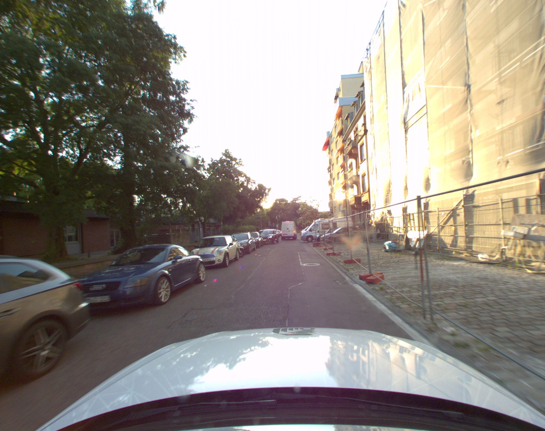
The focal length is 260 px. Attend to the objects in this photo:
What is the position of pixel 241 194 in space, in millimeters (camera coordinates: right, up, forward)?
(-4277, 2821, 37320)

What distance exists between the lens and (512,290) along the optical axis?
16.1ft

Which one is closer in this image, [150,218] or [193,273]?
[193,273]

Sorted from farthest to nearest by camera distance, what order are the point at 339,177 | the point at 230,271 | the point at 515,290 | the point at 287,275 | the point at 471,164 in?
the point at 339,177 → the point at 471,164 → the point at 230,271 → the point at 287,275 → the point at 515,290

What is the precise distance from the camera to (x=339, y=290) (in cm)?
643

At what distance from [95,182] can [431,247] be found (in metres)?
15.6

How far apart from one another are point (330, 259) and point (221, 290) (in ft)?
23.1

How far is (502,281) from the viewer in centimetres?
563

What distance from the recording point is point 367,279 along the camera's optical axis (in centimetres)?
684

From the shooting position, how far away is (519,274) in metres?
6.17

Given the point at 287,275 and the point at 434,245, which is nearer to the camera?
the point at 287,275

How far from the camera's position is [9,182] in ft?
40.8

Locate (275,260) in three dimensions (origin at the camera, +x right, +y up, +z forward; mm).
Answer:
(161, -2274, 13332)

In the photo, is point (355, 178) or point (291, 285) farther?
point (355, 178)

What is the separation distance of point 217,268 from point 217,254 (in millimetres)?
634

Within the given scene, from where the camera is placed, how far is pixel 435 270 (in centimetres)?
760

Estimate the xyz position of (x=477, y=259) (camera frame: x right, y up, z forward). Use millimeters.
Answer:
(7142, -1495, 8514)

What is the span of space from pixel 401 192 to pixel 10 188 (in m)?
20.3

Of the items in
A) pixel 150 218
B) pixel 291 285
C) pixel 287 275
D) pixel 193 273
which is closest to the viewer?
pixel 291 285

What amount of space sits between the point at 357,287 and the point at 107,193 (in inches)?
432

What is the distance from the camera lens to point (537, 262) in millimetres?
6272

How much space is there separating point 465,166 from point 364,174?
1581 centimetres

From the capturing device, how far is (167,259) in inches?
261
